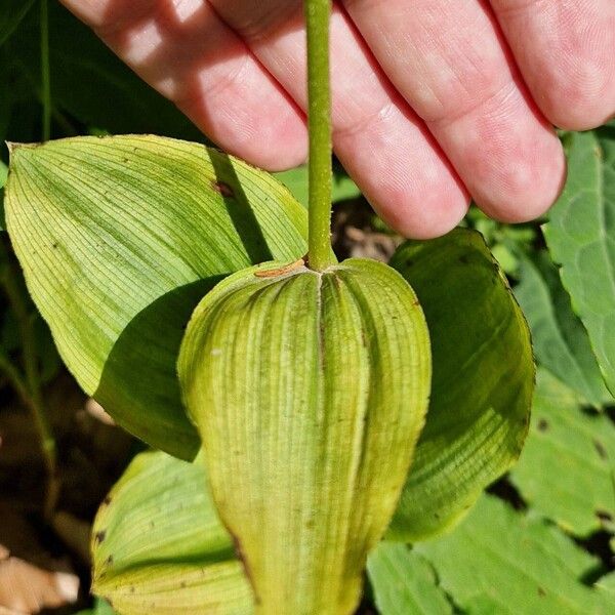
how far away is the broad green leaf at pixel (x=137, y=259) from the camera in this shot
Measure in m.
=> Approximately 0.242 metres
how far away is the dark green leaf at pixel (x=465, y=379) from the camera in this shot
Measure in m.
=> Approximately 0.249 metres
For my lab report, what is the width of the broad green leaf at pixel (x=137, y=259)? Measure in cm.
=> Approximately 5.6 centimetres
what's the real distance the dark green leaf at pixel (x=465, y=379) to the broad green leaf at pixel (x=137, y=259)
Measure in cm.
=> Approximately 6.9 centimetres
